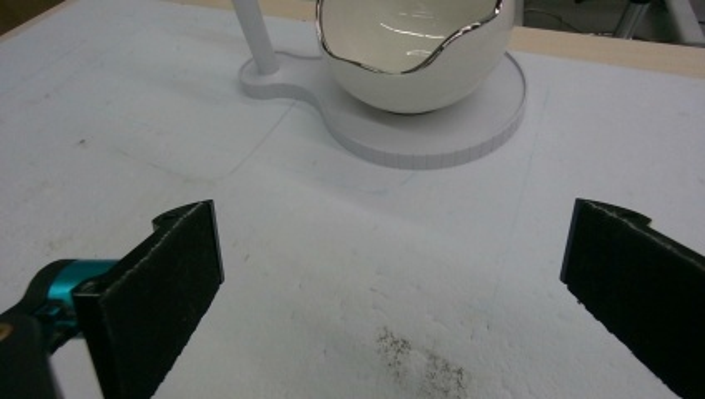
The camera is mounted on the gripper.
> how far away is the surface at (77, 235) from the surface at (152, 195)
6 centimetres
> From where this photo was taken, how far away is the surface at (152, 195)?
28 centimetres
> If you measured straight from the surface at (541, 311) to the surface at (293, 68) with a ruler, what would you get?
28 centimetres
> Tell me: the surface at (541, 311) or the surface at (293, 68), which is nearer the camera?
the surface at (541, 311)
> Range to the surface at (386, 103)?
25 centimetres
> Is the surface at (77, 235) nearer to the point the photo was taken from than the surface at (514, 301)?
no
